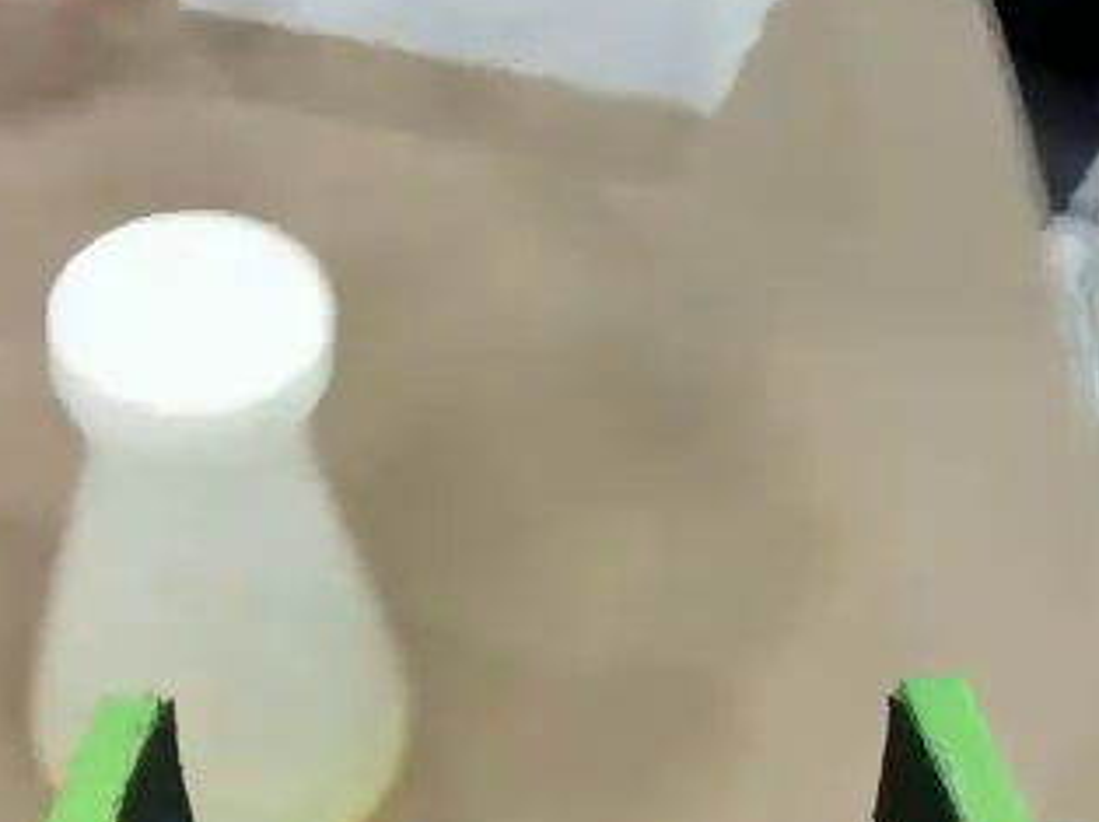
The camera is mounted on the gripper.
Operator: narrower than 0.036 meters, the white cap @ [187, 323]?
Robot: nope
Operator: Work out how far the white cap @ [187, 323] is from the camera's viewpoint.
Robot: 8.6 inches, roughly.
